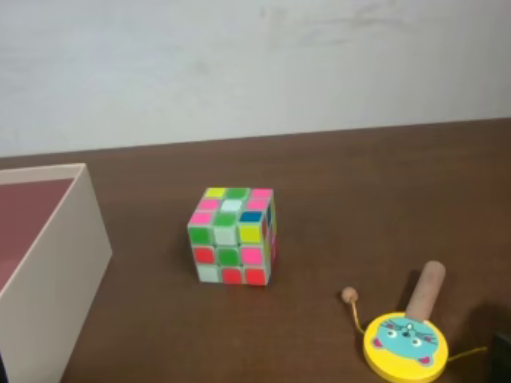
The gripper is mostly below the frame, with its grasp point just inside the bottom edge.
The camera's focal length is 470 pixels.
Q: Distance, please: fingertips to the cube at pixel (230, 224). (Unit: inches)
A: Roughly 10.1 inches.
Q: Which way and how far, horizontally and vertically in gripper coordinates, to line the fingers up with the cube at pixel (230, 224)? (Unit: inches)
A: Shift 0.1 inches left and 3.8 inches down.
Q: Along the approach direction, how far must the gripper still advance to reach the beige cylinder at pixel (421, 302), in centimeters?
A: Around 18.7 centimeters to go.
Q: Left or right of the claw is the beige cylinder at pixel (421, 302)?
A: Right, judging by the image.
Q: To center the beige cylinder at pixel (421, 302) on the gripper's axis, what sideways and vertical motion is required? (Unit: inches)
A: Shift 5.0 inches right and 5.0 inches down.
